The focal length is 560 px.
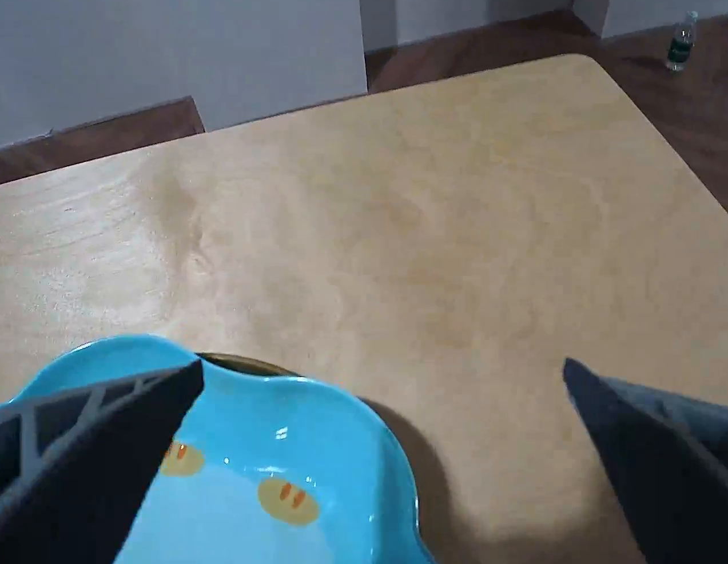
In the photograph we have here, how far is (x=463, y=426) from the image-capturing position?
276 mm

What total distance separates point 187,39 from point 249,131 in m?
1.089

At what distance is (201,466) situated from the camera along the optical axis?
272 millimetres

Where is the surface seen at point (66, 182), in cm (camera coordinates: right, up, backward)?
(-21.7, 6.9, -39.1)

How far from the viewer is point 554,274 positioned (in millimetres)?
318

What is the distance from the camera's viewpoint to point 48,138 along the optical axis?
62.92 inches

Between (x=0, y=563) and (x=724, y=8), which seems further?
(x=724, y=8)

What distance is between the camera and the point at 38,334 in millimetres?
323

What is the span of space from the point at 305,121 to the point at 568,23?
1658mm

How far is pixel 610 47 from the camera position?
1614 millimetres

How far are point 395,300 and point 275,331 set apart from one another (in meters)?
0.069

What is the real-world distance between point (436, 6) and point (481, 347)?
1.614 metres

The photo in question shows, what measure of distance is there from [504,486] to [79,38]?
1.606 meters

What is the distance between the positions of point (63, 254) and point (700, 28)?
1997 mm

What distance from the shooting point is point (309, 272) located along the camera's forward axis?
1.091ft

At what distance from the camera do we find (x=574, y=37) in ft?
5.462

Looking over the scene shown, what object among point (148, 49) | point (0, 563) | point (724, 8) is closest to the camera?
point (0, 563)

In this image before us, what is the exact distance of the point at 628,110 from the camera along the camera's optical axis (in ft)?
1.270

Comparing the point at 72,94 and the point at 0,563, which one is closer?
the point at 0,563

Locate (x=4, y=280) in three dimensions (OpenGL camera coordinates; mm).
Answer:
(-232, -2, -347)

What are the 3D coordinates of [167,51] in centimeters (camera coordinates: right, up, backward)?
(-56.4, 64.6, -150.5)

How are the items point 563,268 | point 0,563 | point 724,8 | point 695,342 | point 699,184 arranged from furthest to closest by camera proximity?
1. point 724,8
2. point 699,184
3. point 563,268
4. point 695,342
5. point 0,563

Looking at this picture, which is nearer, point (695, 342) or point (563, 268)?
point (695, 342)
